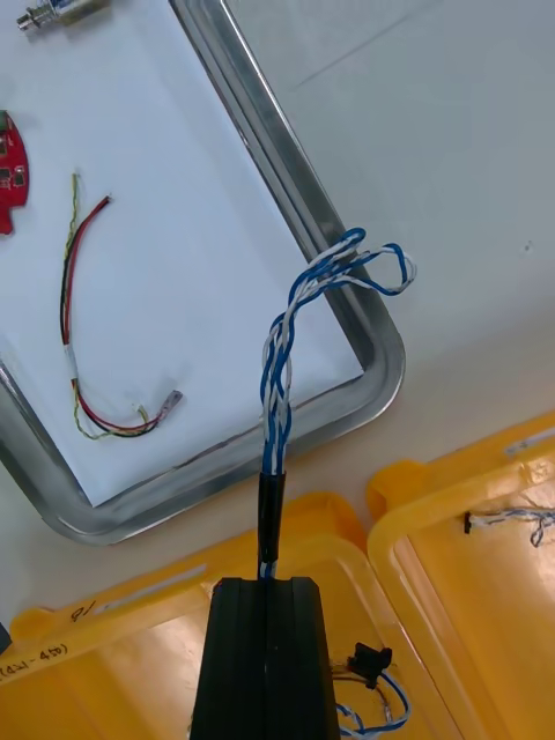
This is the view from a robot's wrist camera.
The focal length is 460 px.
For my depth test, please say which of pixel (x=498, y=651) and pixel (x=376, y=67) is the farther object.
pixel (x=498, y=651)

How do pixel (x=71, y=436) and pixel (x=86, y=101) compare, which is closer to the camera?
pixel (x=86, y=101)

